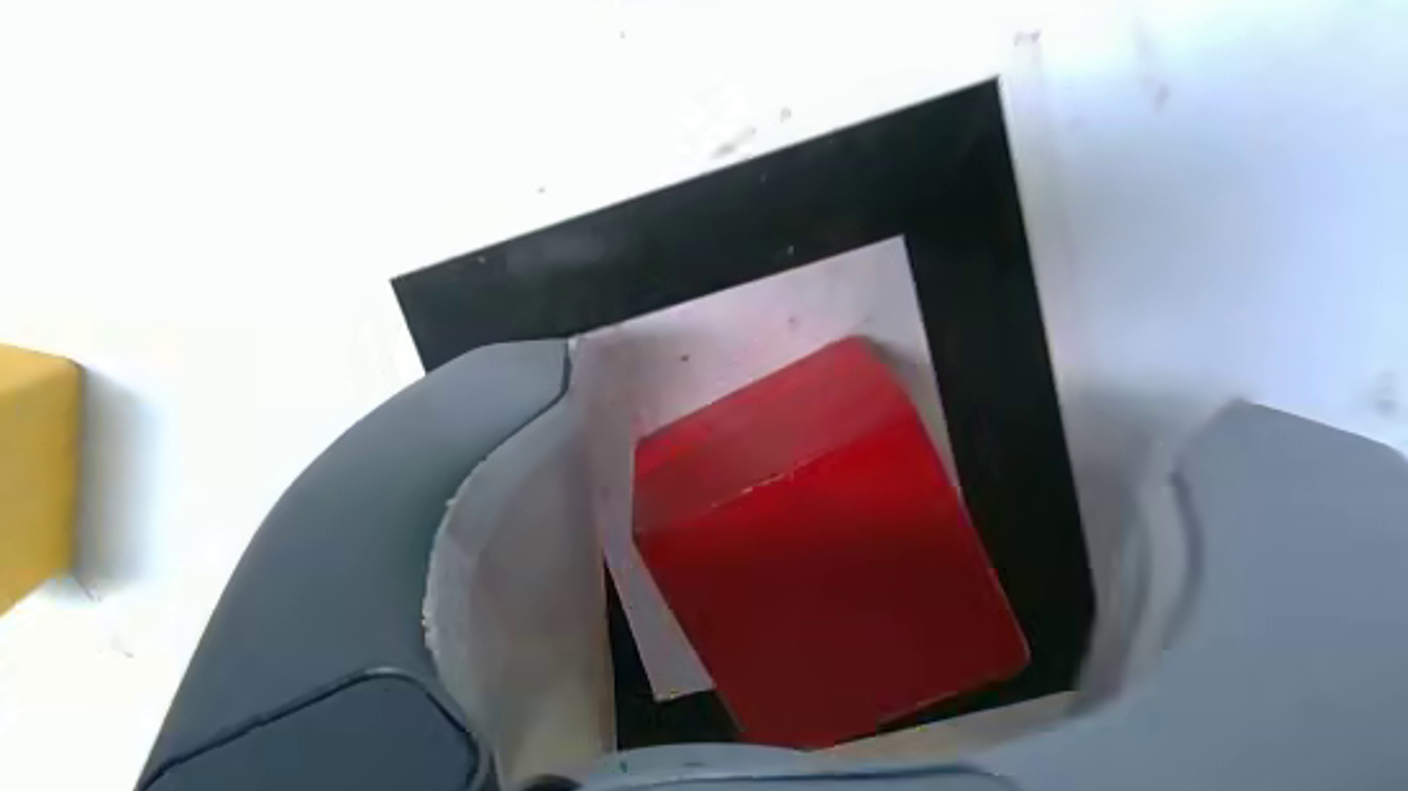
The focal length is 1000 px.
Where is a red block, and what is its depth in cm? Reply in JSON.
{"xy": [807, 541], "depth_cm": 12.6}
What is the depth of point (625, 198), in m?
0.156
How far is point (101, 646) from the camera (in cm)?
19.2
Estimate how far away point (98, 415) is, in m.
0.176
